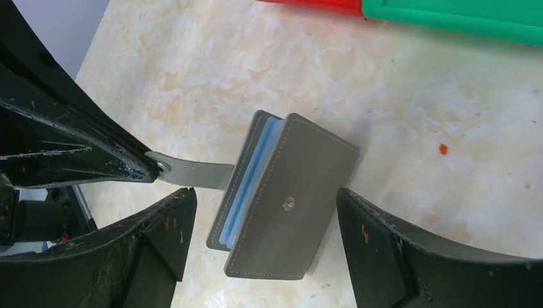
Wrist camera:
Question: With the green plastic bin seen at (504, 19) as the goal, is the required motion of the card holder seen at (296, 160) to the left or to the right in the image?
Answer: right

Question: To get to the card holder seen at (296, 160), what vertical direction in the photo does the green plastic bin seen at (504, 19) need to move in?
Answer: down

Question: Is it true that advancing the gripper 5.3 cm would make its fingertips undershoot the card holder seen at (296, 160)? Answer yes or no.
Answer: no

